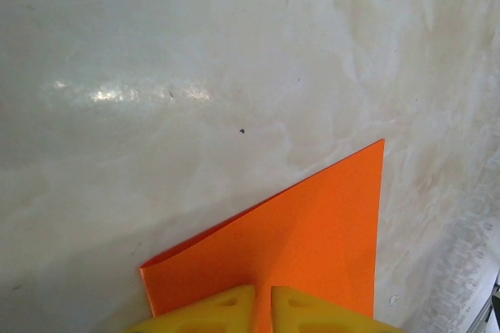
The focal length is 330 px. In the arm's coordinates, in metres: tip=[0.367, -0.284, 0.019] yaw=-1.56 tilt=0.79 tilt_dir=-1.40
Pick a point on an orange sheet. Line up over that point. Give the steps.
Orange sheet: pixel (308, 239)
Going straight down, the gripper lands at: (258, 298)
Gap right in the image ≈ 0.022 m
Gap up in the image ≈ 0.011 m
Image right, in the arm's axes = (cos(yaw), sin(yaw)) = (cos(-1.56), sin(-1.56)) = (0.011, -1.000)
Image up, in the arm's axes = (-sin(yaw), cos(yaw)) = (1.000, 0.011)
Move = gap right × image right + gap up × image up = 0.022 × (0.011, -1.000) + 0.011 × (1.000, 0.011) = (0.011, -0.022) m
Goal = tip + move = (0.367, -0.284) + (0.011, -0.022) = (0.378, -0.306) m
Distance to move = √(0.011² + (-0.022)²) = 0.025 m
Lined up before the move (within 0.02 m)? 0.025 ≥ 0.02, so no
